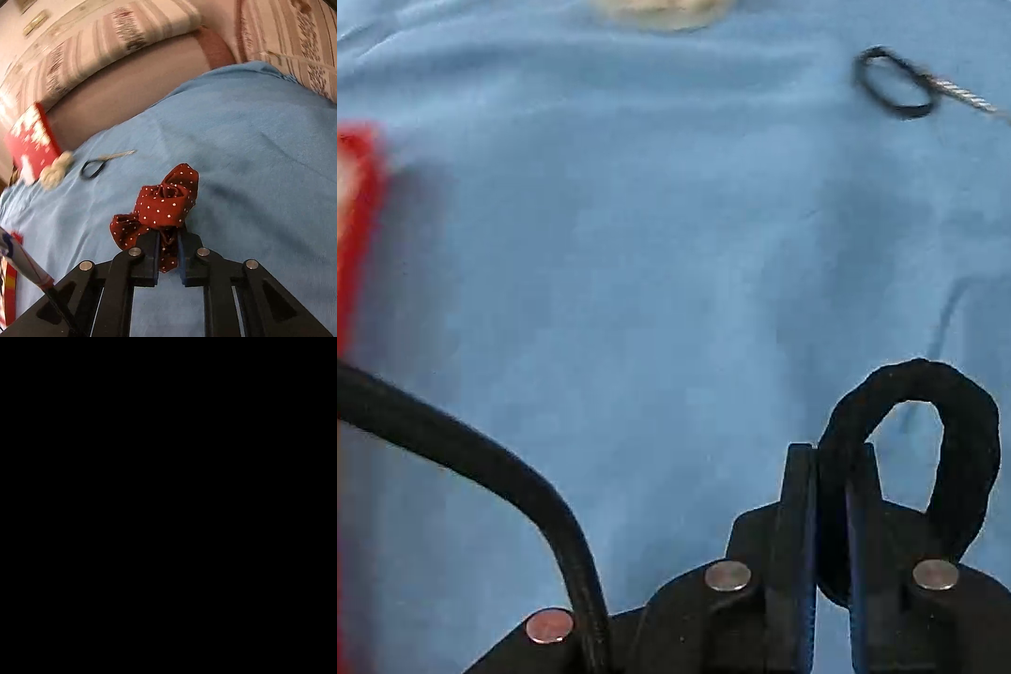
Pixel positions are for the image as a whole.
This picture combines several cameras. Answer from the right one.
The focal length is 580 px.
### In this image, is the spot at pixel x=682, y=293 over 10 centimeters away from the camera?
yes

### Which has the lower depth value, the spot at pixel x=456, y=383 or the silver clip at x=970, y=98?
spot at pixel x=456, y=383

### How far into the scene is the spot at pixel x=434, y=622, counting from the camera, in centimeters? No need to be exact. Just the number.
17

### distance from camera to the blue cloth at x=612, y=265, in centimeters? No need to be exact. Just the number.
23

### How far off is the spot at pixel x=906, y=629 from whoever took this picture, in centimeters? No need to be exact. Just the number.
7

